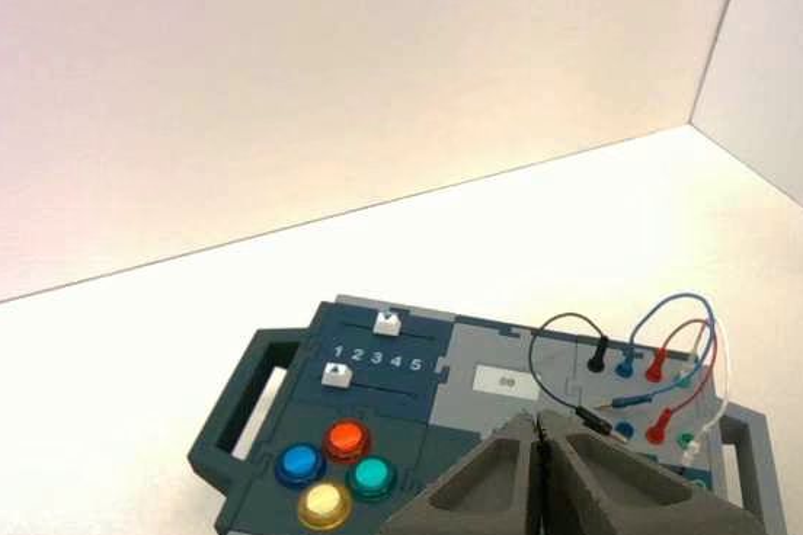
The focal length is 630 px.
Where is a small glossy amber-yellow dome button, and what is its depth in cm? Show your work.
Pixel: (322, 506)
Endpoints: (298, 505), (351, 505)
Span in pixels = 351 - 298 = 53 px
True span ≈ 3.1 cm
Distance = focal length × true span / span in pixels = 630 × 3.1 / 53 = 36.8 cm
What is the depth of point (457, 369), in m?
0.48
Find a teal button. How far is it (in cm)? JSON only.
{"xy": [371, 477], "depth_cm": 39.9}
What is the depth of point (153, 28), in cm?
49.5
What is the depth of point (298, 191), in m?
0.67
